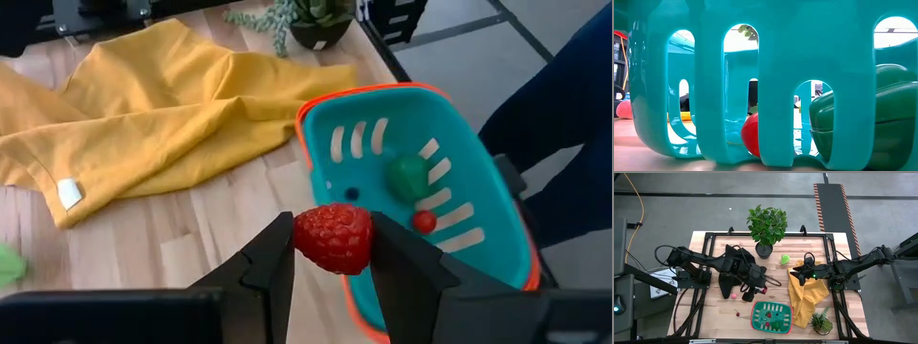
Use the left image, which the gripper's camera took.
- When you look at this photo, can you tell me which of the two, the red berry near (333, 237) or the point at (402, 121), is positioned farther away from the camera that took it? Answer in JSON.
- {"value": "point at (402, 121)"}
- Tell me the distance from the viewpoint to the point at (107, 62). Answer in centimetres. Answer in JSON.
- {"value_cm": 39.6}
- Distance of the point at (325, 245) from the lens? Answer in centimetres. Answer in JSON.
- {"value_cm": 9.6}
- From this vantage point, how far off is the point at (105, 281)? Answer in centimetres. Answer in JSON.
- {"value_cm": 31.3}
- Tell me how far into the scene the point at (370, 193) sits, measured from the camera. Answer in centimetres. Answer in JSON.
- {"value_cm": 37.4}
